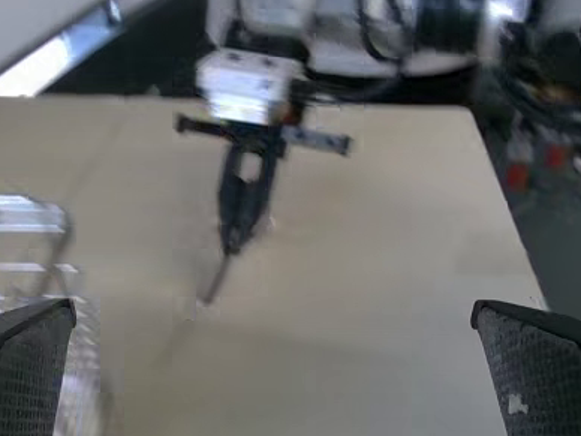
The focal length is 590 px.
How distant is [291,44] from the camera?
0.371 metres

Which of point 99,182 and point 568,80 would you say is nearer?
point 568,80

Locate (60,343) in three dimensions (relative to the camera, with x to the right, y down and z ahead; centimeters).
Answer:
(-3.7, 2.0, 9.1)

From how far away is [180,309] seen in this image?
388mm

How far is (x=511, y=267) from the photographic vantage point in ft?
1.483

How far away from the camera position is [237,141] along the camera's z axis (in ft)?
1.250

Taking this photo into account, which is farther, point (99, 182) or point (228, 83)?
point (99, 182)

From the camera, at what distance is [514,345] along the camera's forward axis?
93mm

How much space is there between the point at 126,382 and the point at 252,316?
0.093 m

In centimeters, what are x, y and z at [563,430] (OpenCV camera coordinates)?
(3.6, 2.8, 7.9)

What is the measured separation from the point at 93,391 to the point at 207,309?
95 millimetres

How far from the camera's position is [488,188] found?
54.8 cm

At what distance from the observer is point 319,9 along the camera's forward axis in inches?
14.45

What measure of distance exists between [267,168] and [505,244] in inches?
8.13

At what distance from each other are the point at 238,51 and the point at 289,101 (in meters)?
0.044

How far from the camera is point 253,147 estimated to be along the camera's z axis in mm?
383

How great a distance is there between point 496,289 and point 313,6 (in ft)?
0.741

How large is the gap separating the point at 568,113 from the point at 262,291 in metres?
0.213

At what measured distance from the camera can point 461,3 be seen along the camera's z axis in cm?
35.2

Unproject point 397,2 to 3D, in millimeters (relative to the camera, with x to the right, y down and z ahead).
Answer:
(59, -121, 356)
